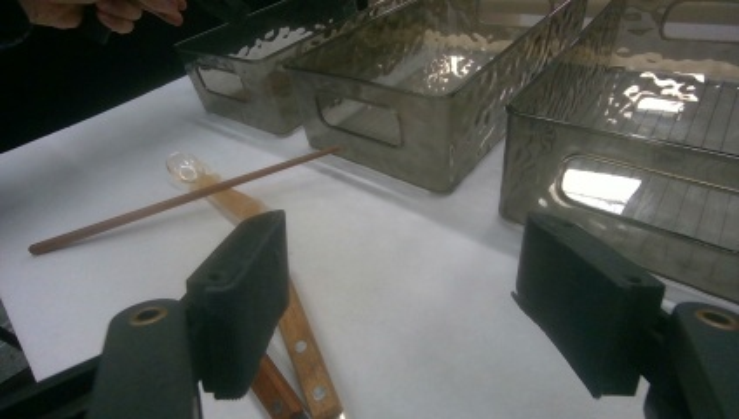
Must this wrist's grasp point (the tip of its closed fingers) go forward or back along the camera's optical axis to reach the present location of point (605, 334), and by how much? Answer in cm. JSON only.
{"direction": "back", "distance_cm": 4.3}

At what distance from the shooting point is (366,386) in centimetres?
18.0

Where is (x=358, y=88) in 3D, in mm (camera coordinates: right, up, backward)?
(-7, 83, -260)

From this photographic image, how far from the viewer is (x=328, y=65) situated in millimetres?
339

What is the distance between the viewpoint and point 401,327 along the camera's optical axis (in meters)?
0.201

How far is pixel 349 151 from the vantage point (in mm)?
313

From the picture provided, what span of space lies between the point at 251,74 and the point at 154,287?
0.195m

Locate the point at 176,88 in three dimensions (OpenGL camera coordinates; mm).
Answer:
(-261, 165, -512)

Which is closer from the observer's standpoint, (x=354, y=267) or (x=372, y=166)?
(x=354, y=267)

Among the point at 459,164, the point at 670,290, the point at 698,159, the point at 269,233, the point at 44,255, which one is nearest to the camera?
the point at 269,233

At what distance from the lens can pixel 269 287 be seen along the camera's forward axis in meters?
0.083

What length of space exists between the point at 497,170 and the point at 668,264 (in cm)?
12.5

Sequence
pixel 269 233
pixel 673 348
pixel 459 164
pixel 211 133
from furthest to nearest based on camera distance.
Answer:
pixel 211 133 → pixel 459 164 → pixel 269 233 → pixel 673 348

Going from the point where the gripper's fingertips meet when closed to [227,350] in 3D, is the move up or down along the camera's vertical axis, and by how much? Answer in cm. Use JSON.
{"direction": "down", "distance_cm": 1.9}

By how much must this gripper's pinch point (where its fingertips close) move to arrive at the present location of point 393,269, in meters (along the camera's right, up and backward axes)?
(0.006, -0.030, -0.118)

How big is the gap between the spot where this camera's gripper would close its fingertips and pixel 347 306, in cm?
11.6

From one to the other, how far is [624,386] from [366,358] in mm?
135

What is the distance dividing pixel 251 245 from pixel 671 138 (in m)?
0.331

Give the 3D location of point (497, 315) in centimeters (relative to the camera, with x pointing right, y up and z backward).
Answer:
(6.7, -5.5, -19.8)

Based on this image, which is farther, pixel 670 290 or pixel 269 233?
pixel 670 290

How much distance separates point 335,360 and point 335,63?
0.259 m

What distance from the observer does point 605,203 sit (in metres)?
0.243

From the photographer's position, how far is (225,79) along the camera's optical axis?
37.1cm

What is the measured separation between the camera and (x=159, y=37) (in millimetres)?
569

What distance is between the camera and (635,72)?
1.192 feet

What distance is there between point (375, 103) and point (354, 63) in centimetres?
13.1

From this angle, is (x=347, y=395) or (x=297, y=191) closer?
(x=347, y=395)
